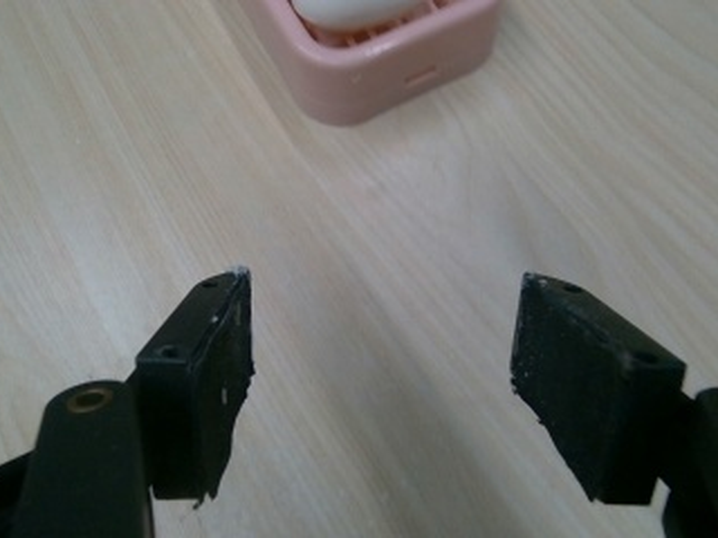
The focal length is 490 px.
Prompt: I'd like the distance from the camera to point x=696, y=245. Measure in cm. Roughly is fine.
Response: 18 centimeters

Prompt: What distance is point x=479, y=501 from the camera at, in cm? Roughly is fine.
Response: 15 centimeters

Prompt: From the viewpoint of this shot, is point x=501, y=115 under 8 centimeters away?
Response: nope

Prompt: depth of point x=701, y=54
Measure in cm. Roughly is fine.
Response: 20 centimeters

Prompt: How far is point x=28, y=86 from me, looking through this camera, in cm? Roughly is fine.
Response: 20 centimeters

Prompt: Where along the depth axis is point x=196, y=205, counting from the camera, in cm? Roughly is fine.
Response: 18 centimeters

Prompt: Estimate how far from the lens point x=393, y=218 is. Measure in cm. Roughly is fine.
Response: 18 centimeters

